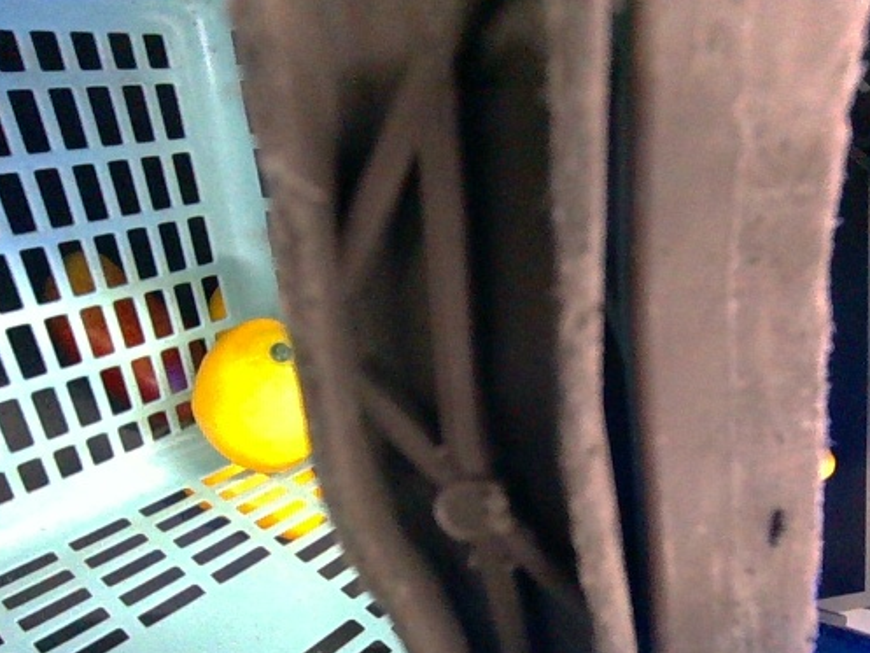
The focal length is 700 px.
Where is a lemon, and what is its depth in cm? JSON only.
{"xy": [251, 398], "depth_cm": 28.2}
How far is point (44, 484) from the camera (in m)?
0.286
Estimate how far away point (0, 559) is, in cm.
27.8
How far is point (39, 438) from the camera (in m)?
0.279
